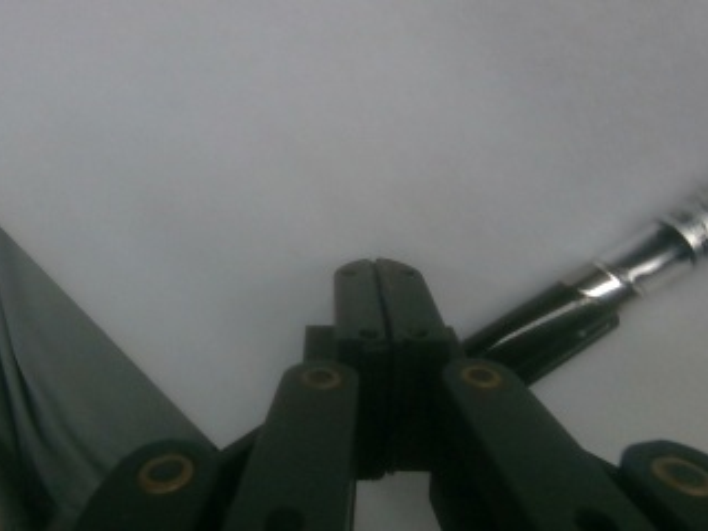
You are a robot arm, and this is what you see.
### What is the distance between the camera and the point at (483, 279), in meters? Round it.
0.11 meters

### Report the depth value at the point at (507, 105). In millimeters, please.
112 millimeters

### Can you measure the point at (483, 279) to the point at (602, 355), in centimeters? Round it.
3 centimeters

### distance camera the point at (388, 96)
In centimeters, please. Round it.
11 centimeters

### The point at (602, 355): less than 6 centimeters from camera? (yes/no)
no

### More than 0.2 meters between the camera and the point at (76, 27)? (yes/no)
no

